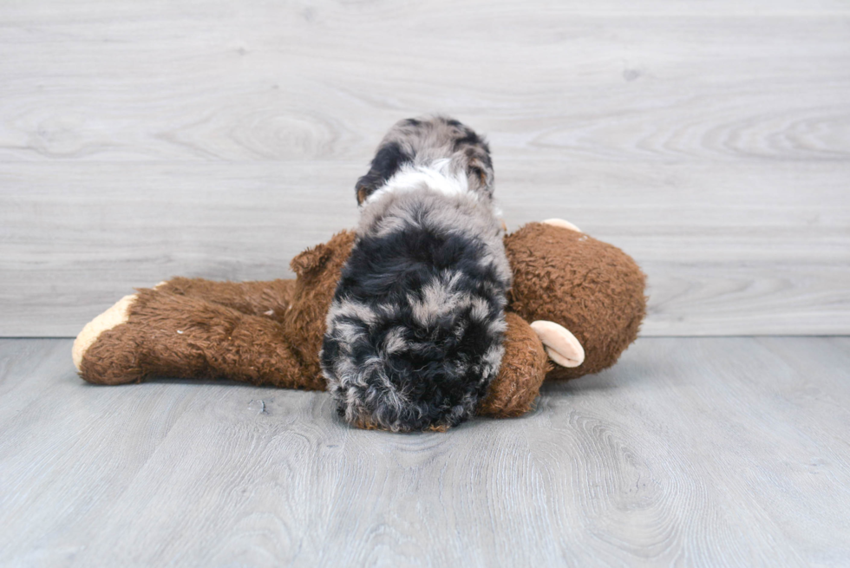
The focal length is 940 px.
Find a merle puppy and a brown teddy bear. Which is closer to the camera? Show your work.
Merle puppy: at (419, 284), depth ≈ 73.1 cm
Brown teddy bear: at (294, 319), depth ≈ 83.6 cm
Depths: 73.1 < 83.6
Answer: merle puppy
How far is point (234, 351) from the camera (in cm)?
83.8
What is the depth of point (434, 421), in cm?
74.8
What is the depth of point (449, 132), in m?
0.814
